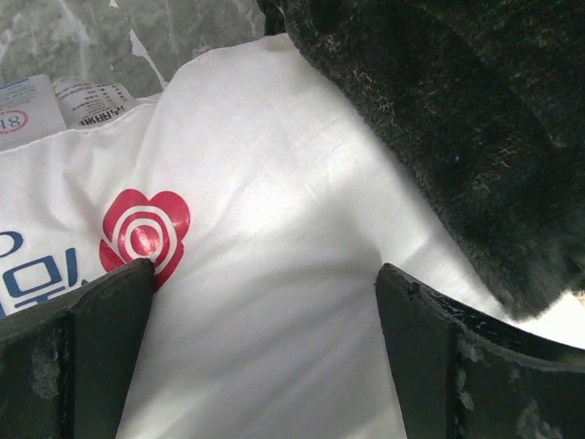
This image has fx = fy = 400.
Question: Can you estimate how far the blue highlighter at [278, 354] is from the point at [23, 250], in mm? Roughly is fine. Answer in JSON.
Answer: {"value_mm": null}

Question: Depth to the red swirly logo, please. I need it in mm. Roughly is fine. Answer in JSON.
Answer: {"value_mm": 144}

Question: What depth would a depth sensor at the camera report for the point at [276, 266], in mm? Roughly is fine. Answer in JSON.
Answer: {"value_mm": 140}

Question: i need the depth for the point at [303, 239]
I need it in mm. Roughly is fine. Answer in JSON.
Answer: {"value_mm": 143}

